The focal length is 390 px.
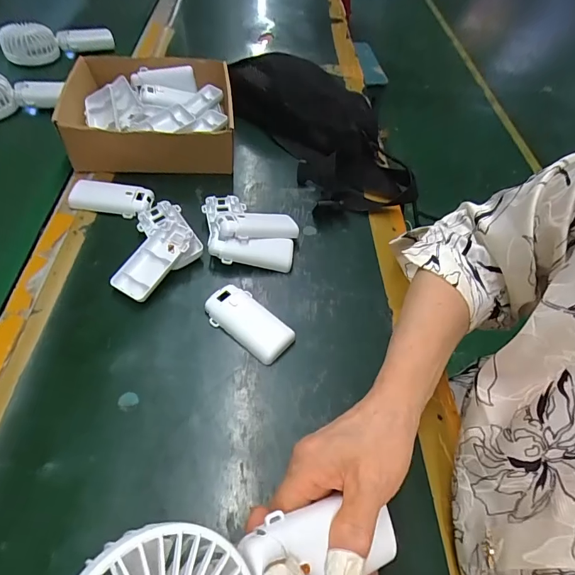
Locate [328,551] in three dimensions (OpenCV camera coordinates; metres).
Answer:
(0.021, 0.137, 0.202)

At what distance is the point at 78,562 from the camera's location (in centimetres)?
26.9

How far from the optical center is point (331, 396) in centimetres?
35.6

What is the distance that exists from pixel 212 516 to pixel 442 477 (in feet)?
0.614

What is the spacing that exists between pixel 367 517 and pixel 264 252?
0.955 ft

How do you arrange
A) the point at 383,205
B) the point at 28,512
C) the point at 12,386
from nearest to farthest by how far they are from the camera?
1. the point at 28,512
2. the point at 12,386
3. the point at 383,205

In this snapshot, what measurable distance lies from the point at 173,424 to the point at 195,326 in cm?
10.1

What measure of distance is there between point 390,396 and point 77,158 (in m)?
0.478

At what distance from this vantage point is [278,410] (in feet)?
1.126

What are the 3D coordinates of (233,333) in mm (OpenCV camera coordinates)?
(-53, 45, 381)

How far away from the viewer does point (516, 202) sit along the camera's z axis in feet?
0.997

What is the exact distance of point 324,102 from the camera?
1.891 ft

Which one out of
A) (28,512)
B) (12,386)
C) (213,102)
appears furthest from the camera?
(213,102)

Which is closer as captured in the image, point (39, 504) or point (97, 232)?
point (39, 504)

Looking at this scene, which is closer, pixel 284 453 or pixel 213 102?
pixel 284 453

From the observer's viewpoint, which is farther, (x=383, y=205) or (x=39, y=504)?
(x=383, y=205)

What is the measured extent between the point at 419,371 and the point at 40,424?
0.302 metres

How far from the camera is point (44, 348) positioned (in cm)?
35.8

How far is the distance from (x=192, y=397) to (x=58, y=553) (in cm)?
13.6

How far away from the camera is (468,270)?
0.319 meters

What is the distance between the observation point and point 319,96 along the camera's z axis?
0.569m

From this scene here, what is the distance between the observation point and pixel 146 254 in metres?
0.418

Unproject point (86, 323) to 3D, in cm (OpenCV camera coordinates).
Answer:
(-19.7, 3.5, 38.2)
